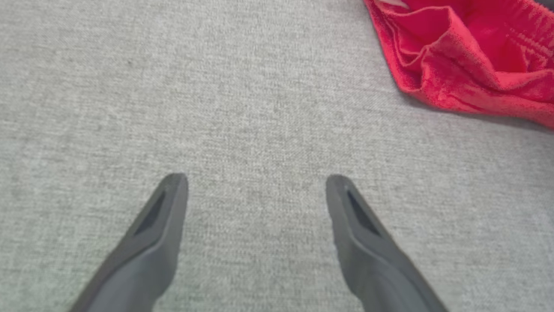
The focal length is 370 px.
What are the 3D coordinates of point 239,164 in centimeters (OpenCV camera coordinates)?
(-1.4, 0.3, 13.4)

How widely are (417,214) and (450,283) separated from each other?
0.084ft

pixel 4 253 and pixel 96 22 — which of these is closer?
pixel 4 253

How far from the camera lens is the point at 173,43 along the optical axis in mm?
165

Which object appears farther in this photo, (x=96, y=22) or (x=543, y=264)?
(x=96, y=22)

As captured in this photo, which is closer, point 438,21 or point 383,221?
point 383,221

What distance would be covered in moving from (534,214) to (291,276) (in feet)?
0.333

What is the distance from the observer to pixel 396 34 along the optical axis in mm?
183

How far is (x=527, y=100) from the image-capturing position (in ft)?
0.525

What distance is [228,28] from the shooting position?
177mm

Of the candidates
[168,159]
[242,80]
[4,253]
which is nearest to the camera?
[4,253]

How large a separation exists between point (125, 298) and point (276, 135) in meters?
0.089

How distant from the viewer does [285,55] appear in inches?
6.77

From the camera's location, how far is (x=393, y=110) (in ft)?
0.535

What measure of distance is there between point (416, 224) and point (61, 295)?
11.6 centimetres

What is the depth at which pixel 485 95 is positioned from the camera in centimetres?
15.9

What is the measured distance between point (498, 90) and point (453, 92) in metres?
0.018

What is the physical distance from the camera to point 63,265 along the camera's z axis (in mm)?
105

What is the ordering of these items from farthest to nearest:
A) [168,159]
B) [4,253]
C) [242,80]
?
[242,80] → [168,159] → [4,253]

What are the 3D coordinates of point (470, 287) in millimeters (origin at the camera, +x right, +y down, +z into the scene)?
(64, 44, 122)

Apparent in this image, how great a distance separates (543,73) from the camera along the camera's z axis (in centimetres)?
15.4

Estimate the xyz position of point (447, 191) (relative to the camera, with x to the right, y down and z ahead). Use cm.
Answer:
(6.5, 1.4, 14.3)

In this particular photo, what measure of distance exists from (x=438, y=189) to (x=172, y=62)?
0.395ft
